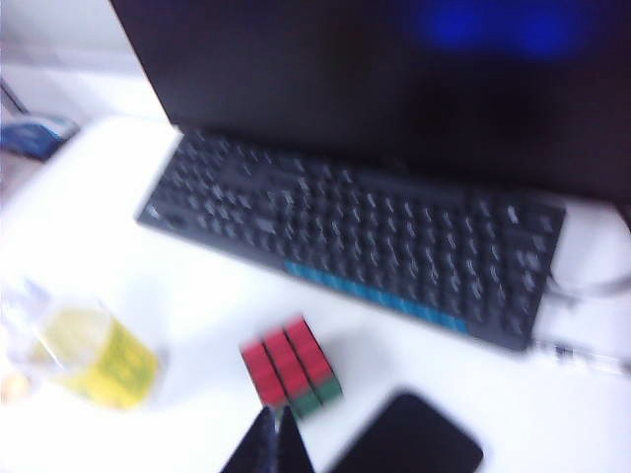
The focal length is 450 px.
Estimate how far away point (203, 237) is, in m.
0.49
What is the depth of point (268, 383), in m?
0.34
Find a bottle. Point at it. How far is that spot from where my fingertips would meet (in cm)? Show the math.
Where the fingertips would meet: pixel (283, 416), depth ≈ 11.1 cm
Bottle: pixel (66, 340), depth ≈ 30.9 cm
Forward = object depth − fingertip depth = 30.9 − 11.1 = 19.8 cm
Right of the fingertips ≈ -16.5 cm
Down from the fingertips ≈ 2.7 cm
Total distance = √(forward² + right² + down²) = √(19.8² + (-16.5)² + 2.7²) = 25.9 cm
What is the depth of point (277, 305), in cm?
44.3
